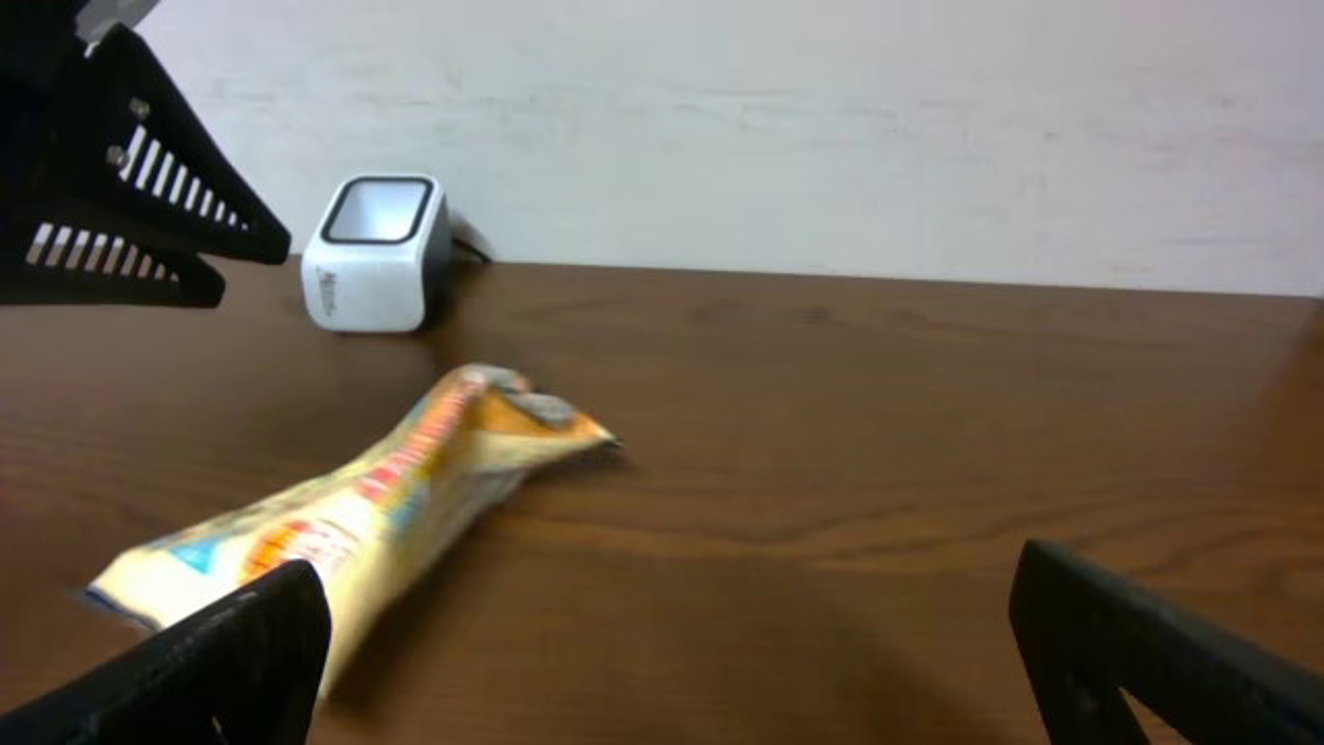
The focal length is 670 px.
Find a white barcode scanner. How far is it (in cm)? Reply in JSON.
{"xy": [379, 247], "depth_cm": 47.5}
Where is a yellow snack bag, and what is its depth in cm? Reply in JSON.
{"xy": [369, 518], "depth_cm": 24.6}
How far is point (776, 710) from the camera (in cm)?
25.4
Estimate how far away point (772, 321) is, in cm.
52.5
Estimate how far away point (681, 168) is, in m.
0.567
